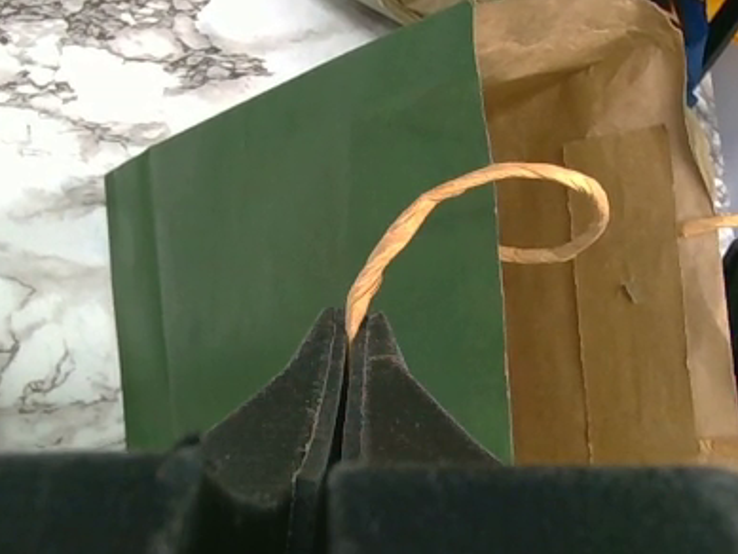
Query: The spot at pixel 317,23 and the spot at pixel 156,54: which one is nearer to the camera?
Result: the spot at pixel 156,54
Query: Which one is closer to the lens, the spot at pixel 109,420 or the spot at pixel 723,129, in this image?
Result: the spot at pixel 109,420
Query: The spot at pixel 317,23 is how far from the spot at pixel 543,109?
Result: 263 mm
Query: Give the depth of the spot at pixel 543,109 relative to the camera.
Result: 268 mm
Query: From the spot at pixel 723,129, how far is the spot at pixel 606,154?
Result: 655 mm
